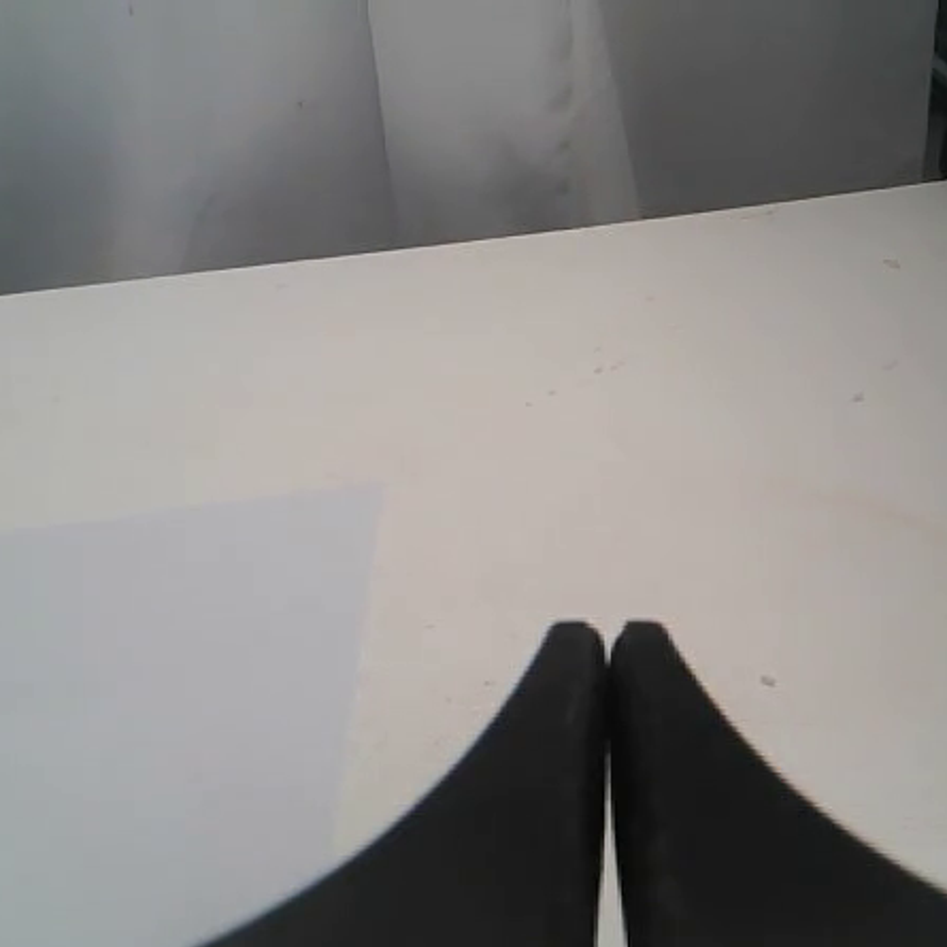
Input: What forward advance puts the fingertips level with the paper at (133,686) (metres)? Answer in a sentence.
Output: Measured along the approach axis, the fingertips are short of the paper at (133,686) by 0.222 metres.
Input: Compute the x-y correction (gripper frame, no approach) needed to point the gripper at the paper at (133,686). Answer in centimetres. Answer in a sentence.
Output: To line the gripper up with the paper at (133,686) in its own frame, it should move 16.0 centimetres to the left and 12.9 centimetres down.
